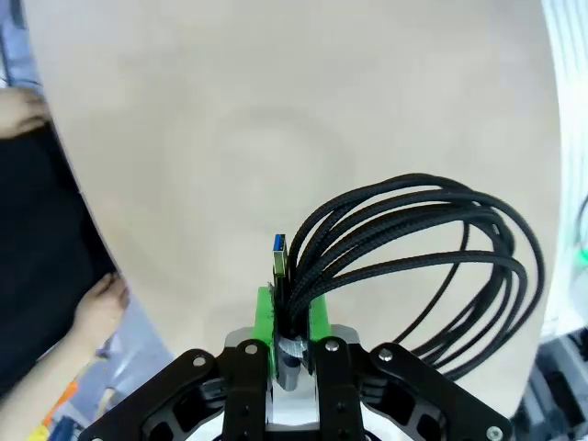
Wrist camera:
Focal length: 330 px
Prompt: Which of pixel (x=412, y=413) or pixel (x=376, y=284) is the shorter distance from the camera?
Response: Pixel (x=412, y=413).

Prompt: Measure how far pixel (x=412, y=413) and pixel (x=84, y=74) are from each other.
Response: 17.0 inches.

Prompt: How far away from the viewer does pixel (x=491, y=288) sit?
Response: 6.0 inches.

Prompt: Work out how far pixel (x=84, y=74) is from the camera's viewpoint.
Response: 12.2 inches.

Prompt: What's the camera depth reading for pixel (x=201, y=192)?
Response: 14.3 inches.

